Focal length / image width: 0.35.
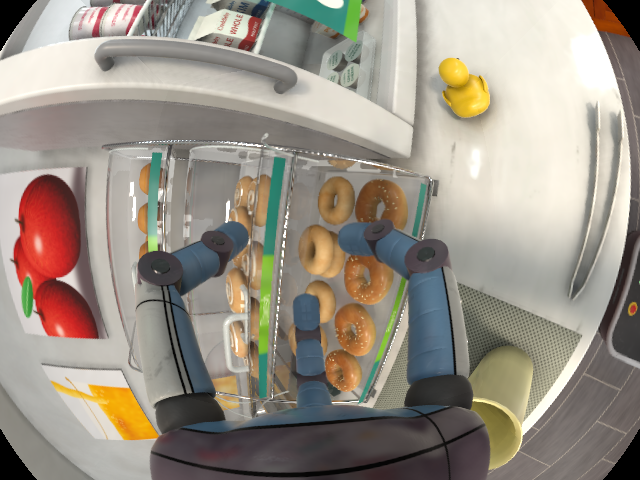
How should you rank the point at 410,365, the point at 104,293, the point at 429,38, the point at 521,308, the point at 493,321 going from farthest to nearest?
the point at 104,293
the point at 429,38
the point at 493,321
the point at 521,308
the point at 410,365

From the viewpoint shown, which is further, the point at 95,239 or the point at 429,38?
the point at 95,239

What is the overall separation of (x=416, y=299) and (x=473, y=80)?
1.060ft

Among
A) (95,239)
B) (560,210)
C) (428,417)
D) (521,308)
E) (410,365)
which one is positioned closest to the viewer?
(428,417)

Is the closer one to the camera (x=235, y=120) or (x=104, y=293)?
(x=235, y=120)

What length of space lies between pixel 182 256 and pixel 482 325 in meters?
0.34

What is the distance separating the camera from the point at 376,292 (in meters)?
0.32

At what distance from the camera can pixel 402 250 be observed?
0.281 feet

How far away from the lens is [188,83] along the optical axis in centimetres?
13.3

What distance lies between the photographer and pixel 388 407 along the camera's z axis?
35.7 centimetres

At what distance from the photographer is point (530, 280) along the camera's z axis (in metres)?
0.19

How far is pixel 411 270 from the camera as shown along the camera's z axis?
7.5 centimetres

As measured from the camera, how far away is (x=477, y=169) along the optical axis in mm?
248

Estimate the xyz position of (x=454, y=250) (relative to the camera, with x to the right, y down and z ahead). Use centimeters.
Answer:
(19.4, 1.5, 28.3)

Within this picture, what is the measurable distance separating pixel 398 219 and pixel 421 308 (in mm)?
250

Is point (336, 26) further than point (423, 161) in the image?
No

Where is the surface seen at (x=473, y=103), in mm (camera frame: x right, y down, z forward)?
(201, -178, 205)

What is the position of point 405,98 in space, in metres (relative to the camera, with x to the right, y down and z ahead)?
(0.130, -0.215, 0.276)

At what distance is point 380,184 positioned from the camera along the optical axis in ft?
1.03

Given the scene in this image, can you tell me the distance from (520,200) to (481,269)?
0.11m

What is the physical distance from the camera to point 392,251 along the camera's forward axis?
0.09m

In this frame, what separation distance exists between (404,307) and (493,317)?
0.14 metres

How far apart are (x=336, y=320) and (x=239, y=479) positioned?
0.40m
